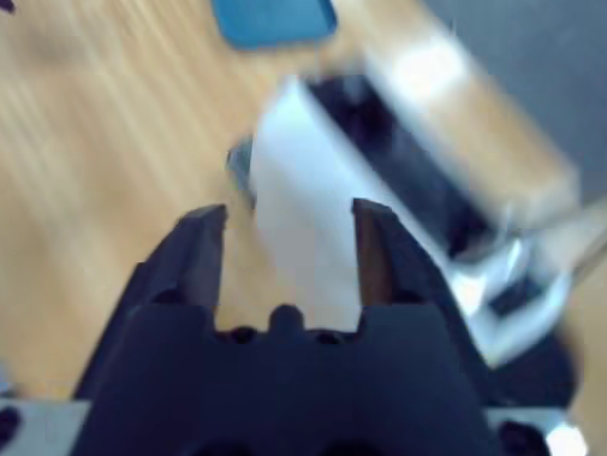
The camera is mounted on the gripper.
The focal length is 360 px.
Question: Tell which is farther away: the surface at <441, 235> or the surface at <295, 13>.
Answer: The surface at <295, 13>

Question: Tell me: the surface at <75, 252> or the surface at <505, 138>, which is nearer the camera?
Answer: The surface at <75, 252>

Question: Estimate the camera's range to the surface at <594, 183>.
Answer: 153.5 centimeters

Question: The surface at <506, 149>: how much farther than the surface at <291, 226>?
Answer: 24.0 centimeters

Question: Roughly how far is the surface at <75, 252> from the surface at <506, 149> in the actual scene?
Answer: 55.4 centimeters

